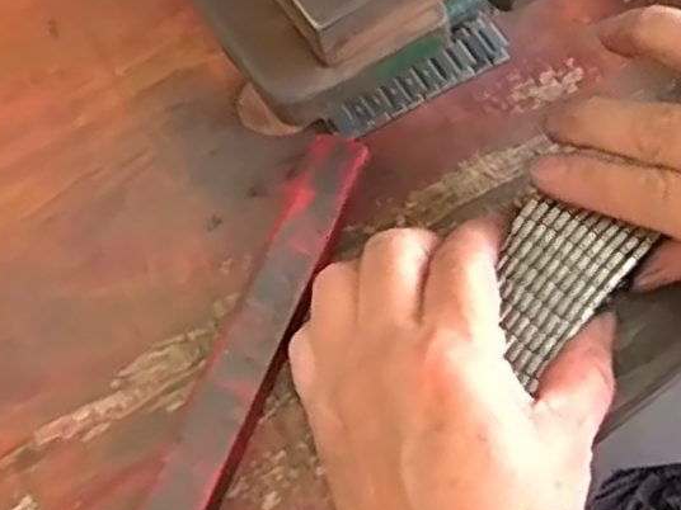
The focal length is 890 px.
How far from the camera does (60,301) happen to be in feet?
1.070

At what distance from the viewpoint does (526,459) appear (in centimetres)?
23.9

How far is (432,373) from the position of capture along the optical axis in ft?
0.783

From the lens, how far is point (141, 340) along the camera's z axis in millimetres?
317

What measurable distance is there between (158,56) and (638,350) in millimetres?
212

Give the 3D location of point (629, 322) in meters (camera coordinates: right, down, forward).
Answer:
(0.098, 0.023, 0.296)

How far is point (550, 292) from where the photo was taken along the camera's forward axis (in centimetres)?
28.5

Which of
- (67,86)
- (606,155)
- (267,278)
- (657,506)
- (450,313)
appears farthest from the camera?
(657,506)

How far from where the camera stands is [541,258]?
0.289m

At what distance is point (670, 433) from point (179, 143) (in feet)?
1.599

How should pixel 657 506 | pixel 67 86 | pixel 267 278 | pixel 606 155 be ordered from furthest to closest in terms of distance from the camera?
pixel 657 506 > pixel 67 86 > pixel 267 278 > pixel 606 155

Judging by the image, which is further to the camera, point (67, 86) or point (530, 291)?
point (67, 86)

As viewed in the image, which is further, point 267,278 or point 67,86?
point 67,86

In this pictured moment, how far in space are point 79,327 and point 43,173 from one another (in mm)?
63

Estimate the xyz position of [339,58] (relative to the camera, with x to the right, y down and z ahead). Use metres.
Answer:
(0.000, -0.055, 0.248)

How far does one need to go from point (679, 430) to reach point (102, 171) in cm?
50.0

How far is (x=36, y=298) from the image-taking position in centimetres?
32.8

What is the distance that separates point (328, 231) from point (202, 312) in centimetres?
5.2

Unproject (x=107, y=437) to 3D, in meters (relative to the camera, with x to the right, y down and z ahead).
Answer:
(-0.075, 0.059, 0.310)

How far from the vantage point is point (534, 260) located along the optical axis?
0.289 meters

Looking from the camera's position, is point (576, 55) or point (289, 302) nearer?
point (289, 302)

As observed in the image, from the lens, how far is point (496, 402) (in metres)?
0.240

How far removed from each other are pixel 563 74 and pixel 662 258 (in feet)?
0.281
